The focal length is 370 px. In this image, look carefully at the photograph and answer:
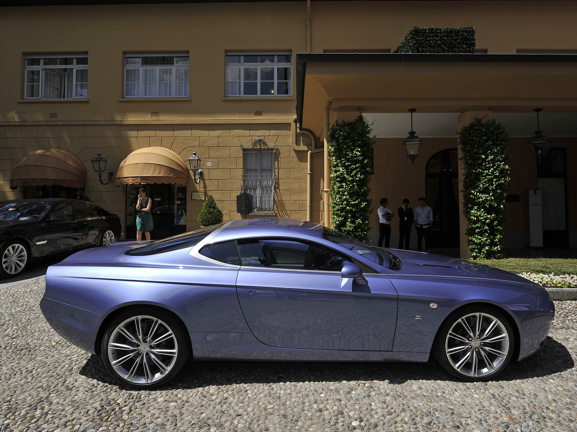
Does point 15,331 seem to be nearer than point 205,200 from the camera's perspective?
Yes

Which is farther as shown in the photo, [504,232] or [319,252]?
[504,232]

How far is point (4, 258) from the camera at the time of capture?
6.75 meters

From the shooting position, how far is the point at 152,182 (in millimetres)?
11835

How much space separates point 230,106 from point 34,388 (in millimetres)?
11533

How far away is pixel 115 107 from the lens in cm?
1328

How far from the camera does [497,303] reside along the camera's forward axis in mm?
3019

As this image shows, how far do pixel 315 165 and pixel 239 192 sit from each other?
9.34 ft

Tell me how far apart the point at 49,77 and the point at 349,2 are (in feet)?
37.3

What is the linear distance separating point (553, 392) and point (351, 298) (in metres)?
1.74

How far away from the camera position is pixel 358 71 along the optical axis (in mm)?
6994

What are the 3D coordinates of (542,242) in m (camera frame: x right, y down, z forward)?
(8.57, 0.89, 12.51)

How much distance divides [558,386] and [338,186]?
17.2ft

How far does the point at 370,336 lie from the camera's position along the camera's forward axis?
2950 millimetres

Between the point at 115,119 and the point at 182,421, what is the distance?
42.6ft

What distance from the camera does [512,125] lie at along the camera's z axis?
1004 centimetres

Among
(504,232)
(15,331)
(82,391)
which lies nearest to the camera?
(82,391)

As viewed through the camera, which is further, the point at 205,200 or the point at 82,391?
the point at 205,200

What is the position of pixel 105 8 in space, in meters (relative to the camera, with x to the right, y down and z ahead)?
(-6.65, -7.57, 13.39)

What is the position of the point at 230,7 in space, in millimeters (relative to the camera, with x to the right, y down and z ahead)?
(-2106, -7515, 13297)

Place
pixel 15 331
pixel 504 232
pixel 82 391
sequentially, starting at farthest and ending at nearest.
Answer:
pixel 504 232
pixel 15 331
pixel 82 391

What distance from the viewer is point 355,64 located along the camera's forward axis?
699cm

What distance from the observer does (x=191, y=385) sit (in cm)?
302
